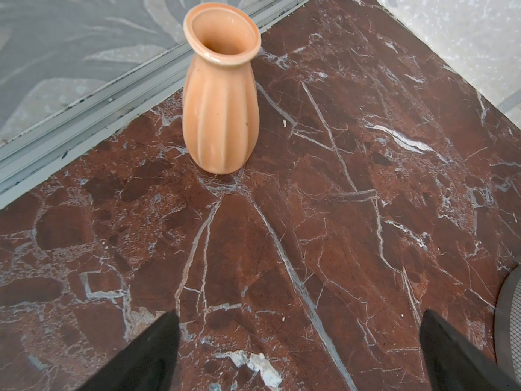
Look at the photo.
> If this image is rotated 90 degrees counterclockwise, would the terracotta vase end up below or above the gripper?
Below.
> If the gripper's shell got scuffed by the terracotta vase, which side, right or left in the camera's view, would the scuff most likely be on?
Left.
